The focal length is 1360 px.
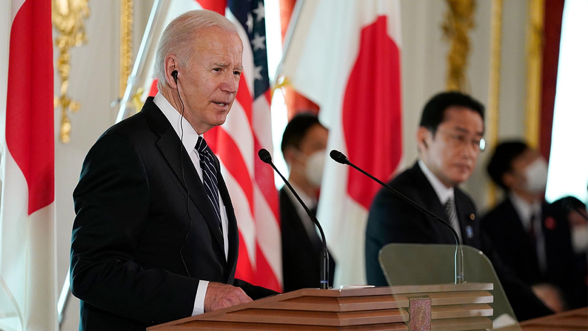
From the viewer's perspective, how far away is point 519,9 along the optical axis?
12680 millimetres

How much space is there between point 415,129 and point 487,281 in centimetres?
746

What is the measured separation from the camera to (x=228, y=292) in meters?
3.37

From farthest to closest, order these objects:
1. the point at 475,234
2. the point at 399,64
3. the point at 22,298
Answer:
the point at 399,64, the point at 475,234, the point at 22,298

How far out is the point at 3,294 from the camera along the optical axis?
490cm

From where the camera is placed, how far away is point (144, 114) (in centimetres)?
406

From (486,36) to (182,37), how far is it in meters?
8.43

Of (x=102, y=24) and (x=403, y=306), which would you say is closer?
(x=403, y=306)

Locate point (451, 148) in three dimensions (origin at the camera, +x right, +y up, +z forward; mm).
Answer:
(913, 101, 7902)

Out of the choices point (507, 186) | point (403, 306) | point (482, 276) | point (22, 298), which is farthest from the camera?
point (507, 186)

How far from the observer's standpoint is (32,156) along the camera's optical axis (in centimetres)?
511

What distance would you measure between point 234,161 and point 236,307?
3.72 m

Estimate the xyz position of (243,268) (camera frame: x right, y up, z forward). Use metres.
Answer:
(-0.25, -0.51, 6.79)

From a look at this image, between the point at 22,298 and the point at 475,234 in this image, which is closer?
the point at 22,298

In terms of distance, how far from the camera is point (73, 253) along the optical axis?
3.52 m

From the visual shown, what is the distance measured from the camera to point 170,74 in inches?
165

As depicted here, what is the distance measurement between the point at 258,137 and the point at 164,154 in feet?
11.4

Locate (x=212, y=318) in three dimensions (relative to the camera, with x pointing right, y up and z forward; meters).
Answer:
(-0.19, -0.35, 3.11)

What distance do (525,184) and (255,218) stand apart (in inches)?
148

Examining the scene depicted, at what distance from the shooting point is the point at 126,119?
12.9 ft

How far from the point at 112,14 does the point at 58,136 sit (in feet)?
2.68

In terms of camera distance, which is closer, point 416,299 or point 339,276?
point 416,299

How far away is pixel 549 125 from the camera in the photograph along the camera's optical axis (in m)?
12.8
